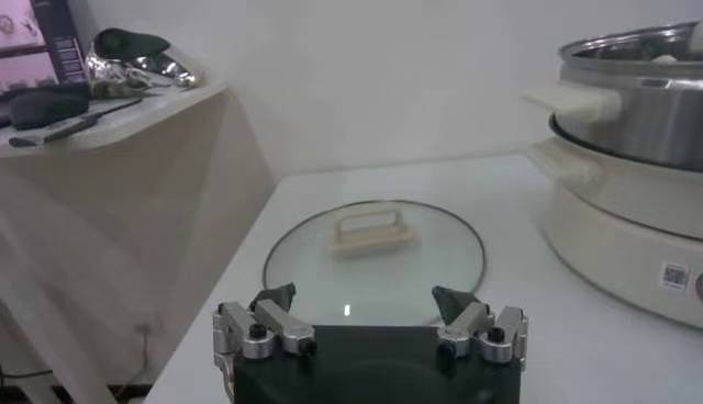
Prompt: Depth of the spot at (47, 195) from the viewer?
(A) 82.9cm
(B) 45.8cm
(C) 25.3cm
Response: A

Prompt: How far off is the spot at (633, 121) from whoever took this picture?
(A) 13.7cm
(B) 27.7cm
(C) 6.8cm
(D) 3.3cm
Response: B

Prompt: Which is further off, the spot at (186, 360) or the spot at (544, 130)?
(A) the spot at (544, 130)
(B) the spot at (186, 360)
Response: A

Prompt: In the actual world, the spot at (186, 360) is how far from the spot at (91, 233)?
(A) 120.4cm
(B) 41.1cm
(C) 70.3cm
Response: C

